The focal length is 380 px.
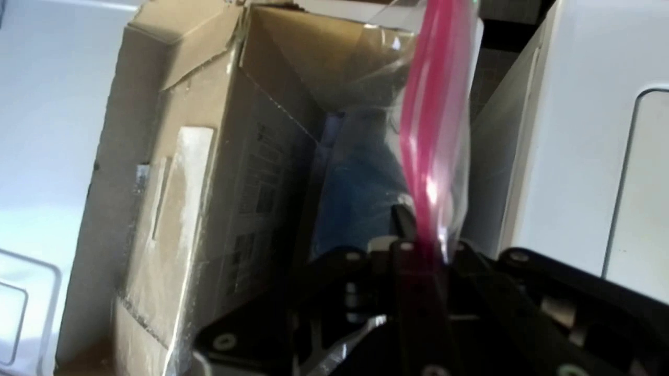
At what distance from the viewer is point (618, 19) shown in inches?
14.03

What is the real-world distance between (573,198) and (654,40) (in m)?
0.16

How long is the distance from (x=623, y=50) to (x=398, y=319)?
1.314 feet

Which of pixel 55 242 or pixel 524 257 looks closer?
pixel 524 257

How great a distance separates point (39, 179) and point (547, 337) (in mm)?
586

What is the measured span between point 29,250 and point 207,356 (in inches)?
21.26

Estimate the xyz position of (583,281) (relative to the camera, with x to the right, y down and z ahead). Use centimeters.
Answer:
(6.9, 2.6, 10.8)

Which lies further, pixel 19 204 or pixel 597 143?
pixel 19 204

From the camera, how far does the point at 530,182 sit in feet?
1.21

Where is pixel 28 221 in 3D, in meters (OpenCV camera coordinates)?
(-0.390, 0.040, 0.485)

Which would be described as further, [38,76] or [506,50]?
[506,50]

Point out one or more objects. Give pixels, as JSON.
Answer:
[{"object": "wall", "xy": [261, 173]}, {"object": "bag", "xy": [418, 141]}]

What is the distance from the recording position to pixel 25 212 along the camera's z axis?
0.49 metres

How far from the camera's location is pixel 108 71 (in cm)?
47.2

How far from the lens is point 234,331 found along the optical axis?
0.09 metres

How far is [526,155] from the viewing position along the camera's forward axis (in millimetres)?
372

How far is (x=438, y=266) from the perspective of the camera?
0.12m

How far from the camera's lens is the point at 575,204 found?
0.36 meters
